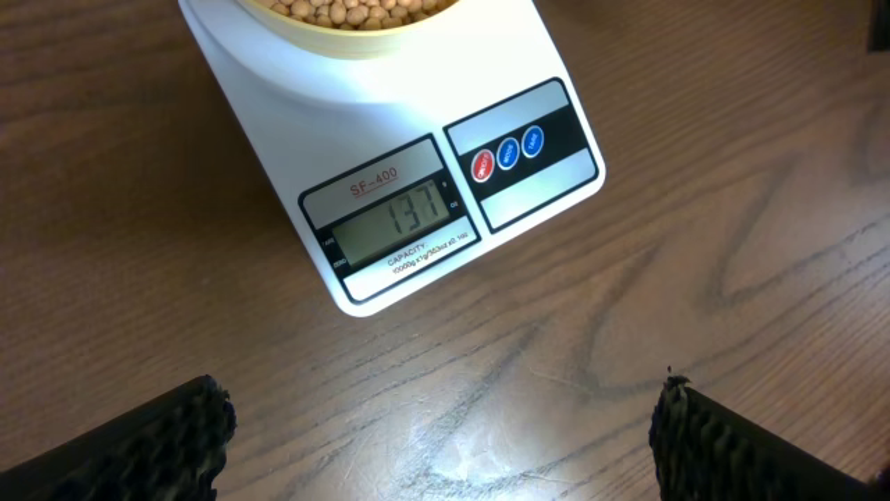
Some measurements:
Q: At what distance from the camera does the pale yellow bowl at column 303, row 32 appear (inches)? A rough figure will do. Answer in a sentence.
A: The pale yellow bowl at column 303, row 32 lies at roughly 6 in from the camera.
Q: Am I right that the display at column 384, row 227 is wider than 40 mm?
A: no
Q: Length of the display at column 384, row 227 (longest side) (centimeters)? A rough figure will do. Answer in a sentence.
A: The longest measurement of the display at column 384, row 227 is around 5 cm.
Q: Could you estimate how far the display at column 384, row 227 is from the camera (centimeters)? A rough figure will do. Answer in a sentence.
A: The camera sees the display at column 384, row 227 at a depth of 20 cm.
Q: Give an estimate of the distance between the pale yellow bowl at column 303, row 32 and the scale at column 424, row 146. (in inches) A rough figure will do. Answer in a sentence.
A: The actual distance between the pale yellow bowl at column 303, row 32 and the scale at column 424, row 146 is close to 3 in.
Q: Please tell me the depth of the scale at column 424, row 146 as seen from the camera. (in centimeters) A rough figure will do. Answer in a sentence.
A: From the lens, the scale at column 424, row 146 is about 21 cm away.
